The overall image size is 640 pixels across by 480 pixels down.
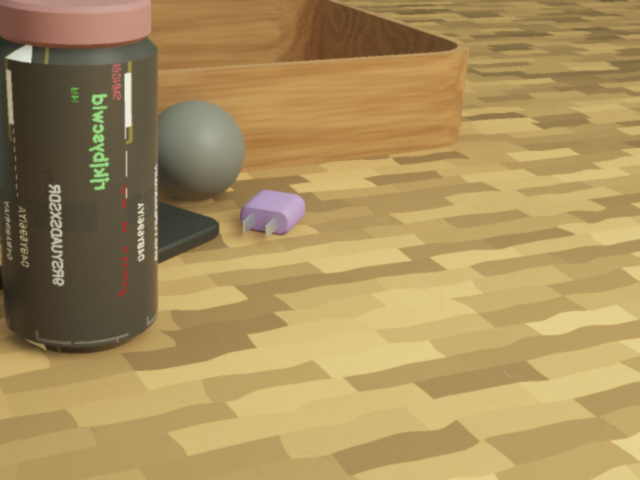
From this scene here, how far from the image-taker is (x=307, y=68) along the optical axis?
65.1cm

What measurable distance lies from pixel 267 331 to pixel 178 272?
7.4cm

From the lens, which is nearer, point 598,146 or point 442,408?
point 442,408

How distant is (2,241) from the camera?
0.42 m

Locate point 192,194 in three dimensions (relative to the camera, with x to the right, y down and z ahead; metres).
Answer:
(-0.071, -0.025, 0.583)

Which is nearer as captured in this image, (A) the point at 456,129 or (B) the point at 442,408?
(B) the point at 442,408

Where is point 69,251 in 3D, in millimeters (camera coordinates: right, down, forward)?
(-96, 4, 403)

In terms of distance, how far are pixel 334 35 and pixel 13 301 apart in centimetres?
52.1

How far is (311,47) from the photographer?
3.012 ft

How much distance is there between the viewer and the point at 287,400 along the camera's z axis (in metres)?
0.40

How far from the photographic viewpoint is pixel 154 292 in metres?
0.44

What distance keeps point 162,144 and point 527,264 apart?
0.673 ft

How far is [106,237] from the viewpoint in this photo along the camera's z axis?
406mm

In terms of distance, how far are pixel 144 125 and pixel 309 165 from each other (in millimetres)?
278

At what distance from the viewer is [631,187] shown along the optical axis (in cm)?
67.0

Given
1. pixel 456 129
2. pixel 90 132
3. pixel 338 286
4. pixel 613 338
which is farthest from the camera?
pixel 456 129

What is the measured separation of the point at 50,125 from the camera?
15.14 inches
